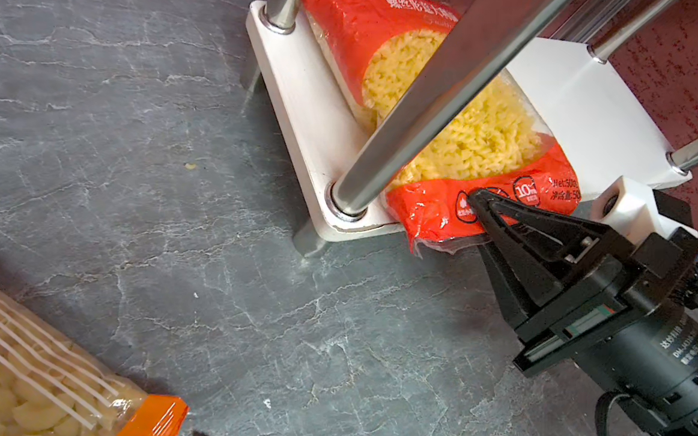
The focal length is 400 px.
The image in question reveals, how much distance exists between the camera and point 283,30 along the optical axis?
0.32 meters

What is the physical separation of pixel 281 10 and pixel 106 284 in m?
0.22

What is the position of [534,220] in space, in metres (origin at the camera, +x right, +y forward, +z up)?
(0.112, 0.273, -0.002)

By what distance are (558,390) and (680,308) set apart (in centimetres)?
16.4

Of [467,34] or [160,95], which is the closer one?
[467,34]

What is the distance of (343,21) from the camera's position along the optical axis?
29.0 centimetres

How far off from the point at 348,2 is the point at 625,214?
229 mm

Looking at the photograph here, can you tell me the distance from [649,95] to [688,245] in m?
0.54

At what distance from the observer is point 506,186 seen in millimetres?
292

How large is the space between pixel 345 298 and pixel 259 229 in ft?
0.27

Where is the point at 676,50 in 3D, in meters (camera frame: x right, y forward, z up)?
(0.442, 0.649, 0.215)

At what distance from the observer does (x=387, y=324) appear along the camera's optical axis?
1.051 ft

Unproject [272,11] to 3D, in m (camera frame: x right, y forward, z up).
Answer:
(-0.061, 0.311, 0.148)

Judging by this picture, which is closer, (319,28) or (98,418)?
(98,418)

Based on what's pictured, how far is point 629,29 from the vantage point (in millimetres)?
556

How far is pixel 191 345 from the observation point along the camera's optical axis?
0.24 m

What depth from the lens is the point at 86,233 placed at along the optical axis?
0.24 meters

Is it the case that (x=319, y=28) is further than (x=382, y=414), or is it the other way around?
(x=319, y=28)

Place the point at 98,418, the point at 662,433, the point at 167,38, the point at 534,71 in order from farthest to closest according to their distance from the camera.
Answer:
the point at 534,71 > the point at 167,38 > the point at 662,433 > the point at 98,418

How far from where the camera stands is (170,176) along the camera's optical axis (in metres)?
0.29

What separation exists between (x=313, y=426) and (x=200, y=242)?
13.8cm

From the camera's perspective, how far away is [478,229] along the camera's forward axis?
0.27m

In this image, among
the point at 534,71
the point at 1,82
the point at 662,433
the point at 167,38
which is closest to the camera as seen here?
the point at 662,433
